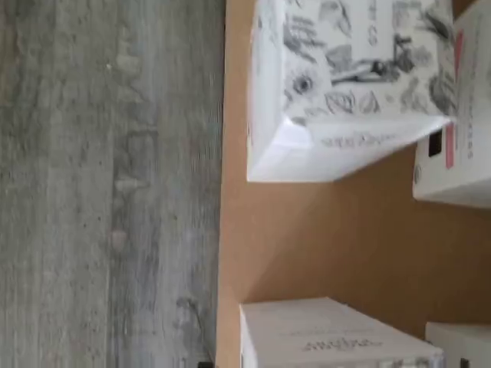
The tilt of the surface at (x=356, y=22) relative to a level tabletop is 9°.
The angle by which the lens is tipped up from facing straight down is 9°.
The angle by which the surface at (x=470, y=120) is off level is 89°.
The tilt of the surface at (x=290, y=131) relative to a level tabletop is 90°.
